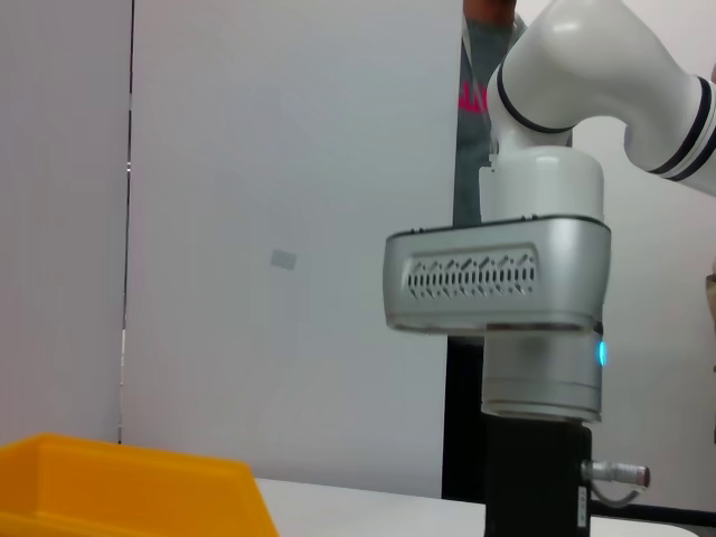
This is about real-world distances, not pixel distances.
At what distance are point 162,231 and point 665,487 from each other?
2295 millimetres

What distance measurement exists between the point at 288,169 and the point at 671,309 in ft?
6.653

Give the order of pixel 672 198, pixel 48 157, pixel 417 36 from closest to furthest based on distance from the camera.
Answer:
pixel 48 157
pixel 417 36
pixel 672 198

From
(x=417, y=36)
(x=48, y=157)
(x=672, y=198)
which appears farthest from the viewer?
(x=672, y=198)

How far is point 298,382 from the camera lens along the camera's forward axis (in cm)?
82.4

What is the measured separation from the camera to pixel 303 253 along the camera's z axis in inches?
32.21

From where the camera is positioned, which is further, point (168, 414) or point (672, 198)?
point (672, 198)

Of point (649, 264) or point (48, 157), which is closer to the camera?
point (48, 157)

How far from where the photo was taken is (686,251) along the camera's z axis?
240.8cm

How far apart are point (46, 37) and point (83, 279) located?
0.249m

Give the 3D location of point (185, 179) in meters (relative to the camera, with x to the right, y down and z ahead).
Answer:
(-0.202, -0.113, 0.836)

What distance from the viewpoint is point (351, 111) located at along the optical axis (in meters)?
0.804

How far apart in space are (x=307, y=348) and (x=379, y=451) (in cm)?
15.0

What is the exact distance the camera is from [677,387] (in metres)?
2.442

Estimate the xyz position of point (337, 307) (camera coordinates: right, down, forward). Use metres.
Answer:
(-0.016, 0.043, 0.815)

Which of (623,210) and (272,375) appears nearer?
(272,375)

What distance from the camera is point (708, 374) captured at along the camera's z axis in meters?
2.422

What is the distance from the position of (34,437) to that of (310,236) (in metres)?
0.386

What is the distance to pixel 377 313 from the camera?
80.8 cm

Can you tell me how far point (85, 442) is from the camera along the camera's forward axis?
0.525m

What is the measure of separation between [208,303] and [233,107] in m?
0.240

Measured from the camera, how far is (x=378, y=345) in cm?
81.1

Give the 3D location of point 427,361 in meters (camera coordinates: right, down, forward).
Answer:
(0.091, 0.107, 0.805)
